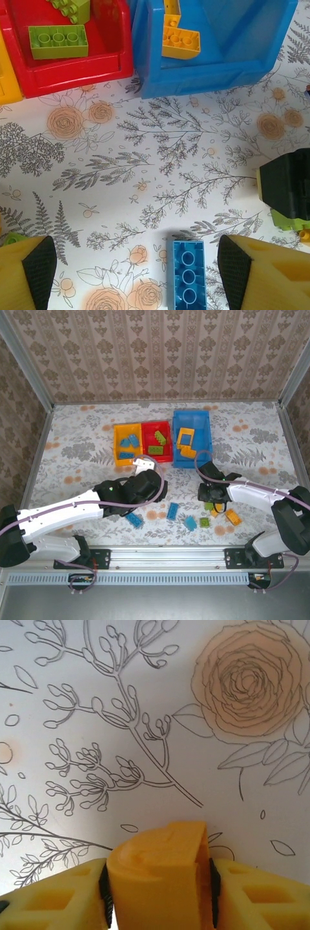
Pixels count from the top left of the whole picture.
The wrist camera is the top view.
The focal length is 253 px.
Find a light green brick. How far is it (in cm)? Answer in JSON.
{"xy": [57, 43], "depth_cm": 28.4}
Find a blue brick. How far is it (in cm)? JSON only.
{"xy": [189, 279], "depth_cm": 23.5}
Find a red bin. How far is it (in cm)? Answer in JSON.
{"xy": [72, 77], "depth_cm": 26.2}
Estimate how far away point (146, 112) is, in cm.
30.3
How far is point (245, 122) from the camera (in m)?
0.323
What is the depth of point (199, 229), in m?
0.270
